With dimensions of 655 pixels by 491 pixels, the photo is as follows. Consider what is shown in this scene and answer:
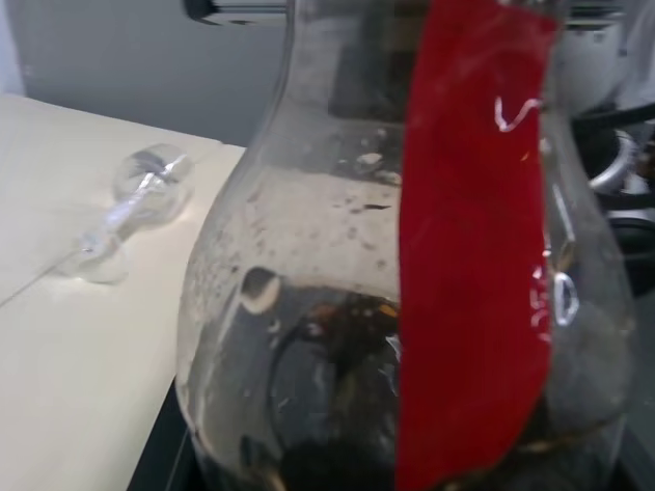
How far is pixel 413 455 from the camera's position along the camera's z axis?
8.1 cm

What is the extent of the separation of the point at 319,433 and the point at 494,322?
1.88 inches

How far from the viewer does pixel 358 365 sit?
0.09 m

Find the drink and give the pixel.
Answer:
[328,413]

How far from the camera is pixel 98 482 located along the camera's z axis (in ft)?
0.71

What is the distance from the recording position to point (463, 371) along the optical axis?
0.09m

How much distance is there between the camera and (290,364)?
0.300 feet

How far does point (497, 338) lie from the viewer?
9.4cm

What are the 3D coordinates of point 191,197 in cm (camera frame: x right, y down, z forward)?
(-15.5, -5.5, 46.9)

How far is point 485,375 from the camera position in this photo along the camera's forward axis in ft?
0.29

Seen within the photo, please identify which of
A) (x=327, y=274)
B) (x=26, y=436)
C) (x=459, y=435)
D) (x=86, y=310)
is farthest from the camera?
(x=86, y=310)

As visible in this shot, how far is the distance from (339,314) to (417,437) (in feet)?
0.10

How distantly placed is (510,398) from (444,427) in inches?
0.64

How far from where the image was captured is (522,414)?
0.09 meters

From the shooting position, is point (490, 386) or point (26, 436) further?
point (26, 436)

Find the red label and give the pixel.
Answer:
(473,256)

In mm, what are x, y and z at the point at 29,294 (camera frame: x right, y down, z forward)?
(-239, 39, 324)

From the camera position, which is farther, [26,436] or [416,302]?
[26,436]
